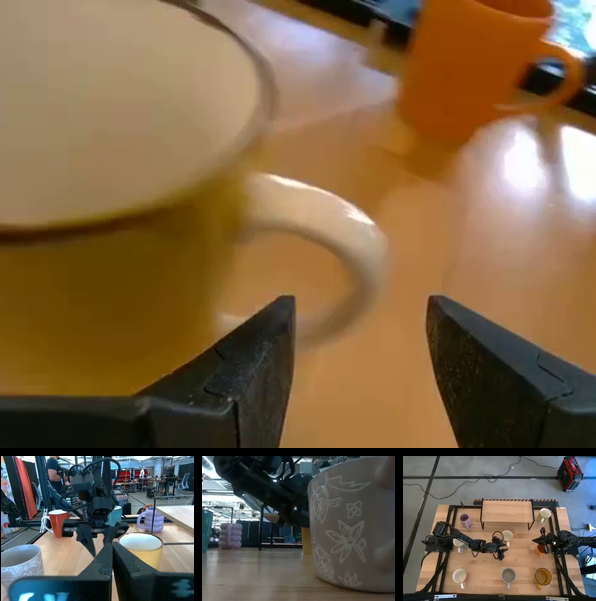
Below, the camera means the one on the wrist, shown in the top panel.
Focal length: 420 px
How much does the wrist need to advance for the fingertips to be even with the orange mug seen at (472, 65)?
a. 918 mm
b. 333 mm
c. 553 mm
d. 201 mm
d.
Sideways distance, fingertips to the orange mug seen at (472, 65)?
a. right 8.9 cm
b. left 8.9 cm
a.
